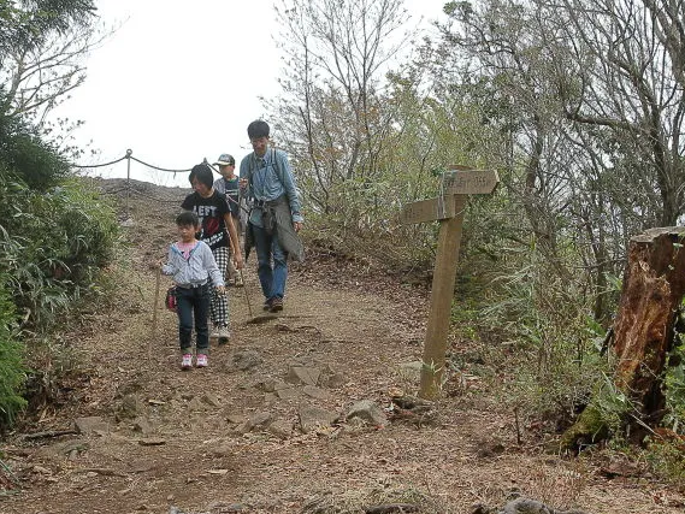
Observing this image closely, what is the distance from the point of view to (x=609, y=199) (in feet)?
28.8

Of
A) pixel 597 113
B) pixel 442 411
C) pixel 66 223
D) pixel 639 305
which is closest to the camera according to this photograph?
pixel 639 305

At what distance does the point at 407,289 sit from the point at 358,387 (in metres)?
4.75

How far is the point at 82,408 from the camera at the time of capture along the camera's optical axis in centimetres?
793

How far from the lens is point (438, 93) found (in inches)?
548

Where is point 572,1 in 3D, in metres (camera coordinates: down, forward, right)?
(-2.10, 8.40, 1.89)

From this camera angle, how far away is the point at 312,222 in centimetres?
1539

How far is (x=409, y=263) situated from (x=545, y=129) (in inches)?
186

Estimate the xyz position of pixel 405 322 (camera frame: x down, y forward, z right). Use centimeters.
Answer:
(71, 1086, 67)

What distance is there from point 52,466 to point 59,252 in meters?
4.40

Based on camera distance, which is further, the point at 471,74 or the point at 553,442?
the point at 471,74

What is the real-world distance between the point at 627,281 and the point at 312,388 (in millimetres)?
3100

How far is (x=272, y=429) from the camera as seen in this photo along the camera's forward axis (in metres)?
7.00

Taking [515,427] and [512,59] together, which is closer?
[515,427]

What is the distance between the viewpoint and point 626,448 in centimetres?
541

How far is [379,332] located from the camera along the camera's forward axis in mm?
10120

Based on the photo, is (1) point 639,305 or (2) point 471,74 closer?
(1) point 639,305

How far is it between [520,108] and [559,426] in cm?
409

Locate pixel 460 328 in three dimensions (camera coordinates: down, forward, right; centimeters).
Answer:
(71, 1004, 117)

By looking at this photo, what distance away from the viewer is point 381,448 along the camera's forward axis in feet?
20.3

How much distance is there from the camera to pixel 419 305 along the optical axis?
470 inches

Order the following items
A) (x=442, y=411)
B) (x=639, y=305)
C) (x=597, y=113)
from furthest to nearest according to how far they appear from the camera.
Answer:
(x=597, y=113), (x=442, y=411), (x=639, y=305)

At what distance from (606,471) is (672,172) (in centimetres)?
383
